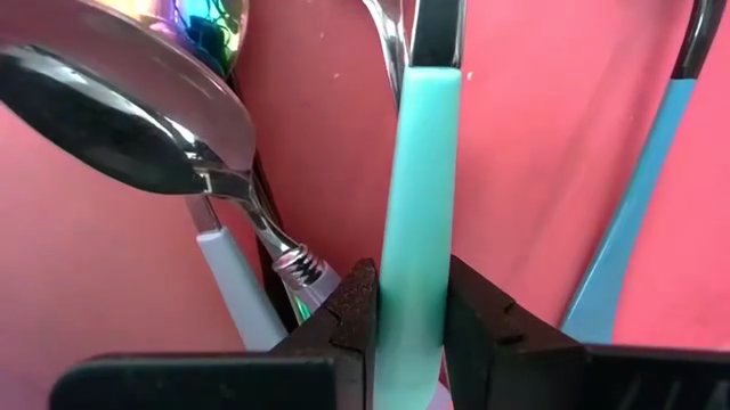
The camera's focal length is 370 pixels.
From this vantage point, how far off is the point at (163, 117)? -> 71 mm
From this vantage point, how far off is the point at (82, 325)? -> 127 mm
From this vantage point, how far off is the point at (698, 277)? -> 116 mm
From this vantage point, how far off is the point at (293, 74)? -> 88 mm
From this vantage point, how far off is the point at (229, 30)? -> 77 mm
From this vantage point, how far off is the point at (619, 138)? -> 96 mm
